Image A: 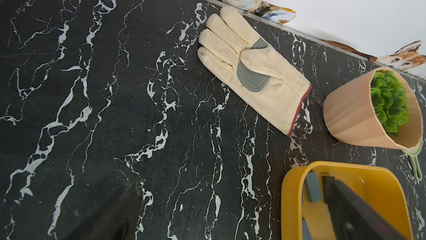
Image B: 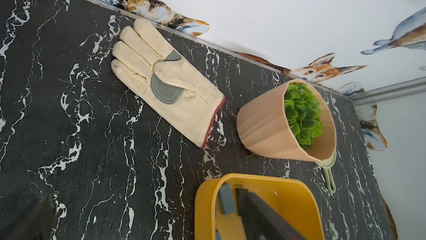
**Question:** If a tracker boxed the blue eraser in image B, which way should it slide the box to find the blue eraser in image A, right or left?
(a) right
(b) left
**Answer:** (a) right

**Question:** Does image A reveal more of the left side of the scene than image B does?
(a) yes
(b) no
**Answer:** (a) yes

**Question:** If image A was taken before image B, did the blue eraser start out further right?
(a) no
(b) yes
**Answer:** (b) yes

